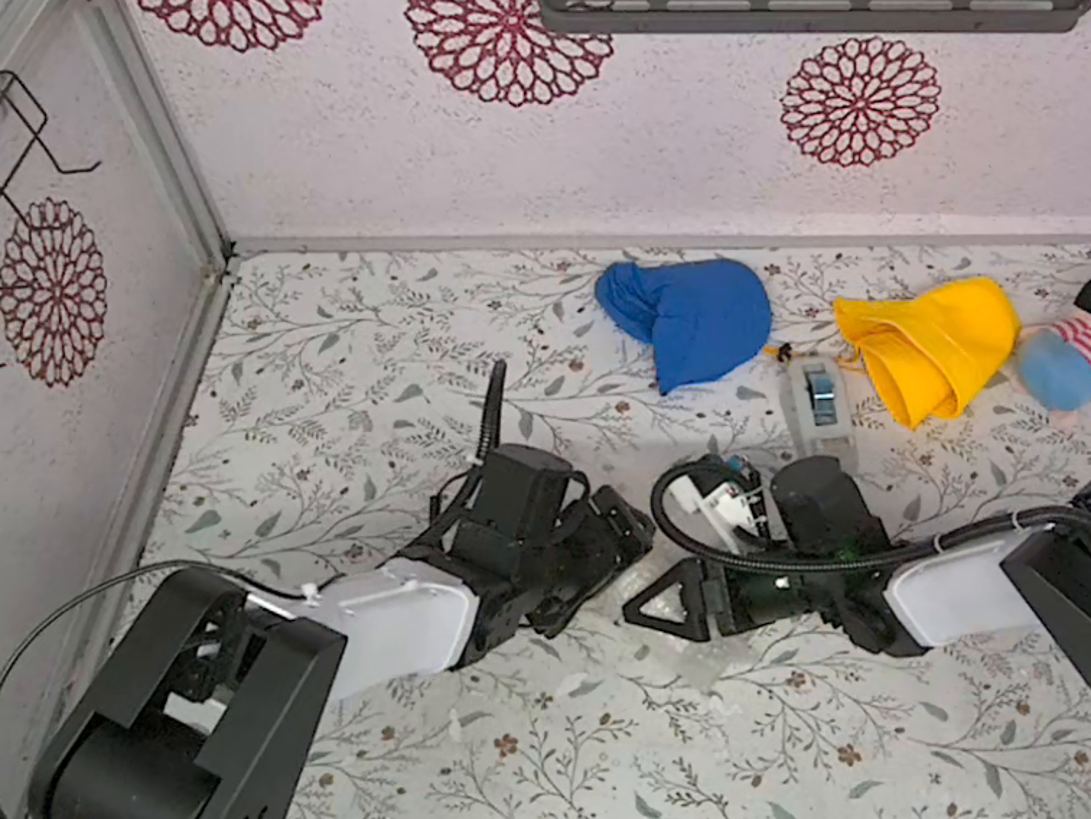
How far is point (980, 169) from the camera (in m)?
1.221
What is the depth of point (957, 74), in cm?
112.2
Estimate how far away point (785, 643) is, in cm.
93.7
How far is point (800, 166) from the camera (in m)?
1.216
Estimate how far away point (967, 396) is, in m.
1.057
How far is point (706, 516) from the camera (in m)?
0.890
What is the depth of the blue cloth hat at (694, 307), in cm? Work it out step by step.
Real size ~ 15.7 cm
Edges: (629, 333), (758, 281)
Size in pixels = sqrt((758 - 629)**2 + (333 - 281)**2) = 139 px
Focal length ~ 1070 px
Depth = focal length * real size / size in pixels = 1070 * 15.7 / 139 = 120.9 cm
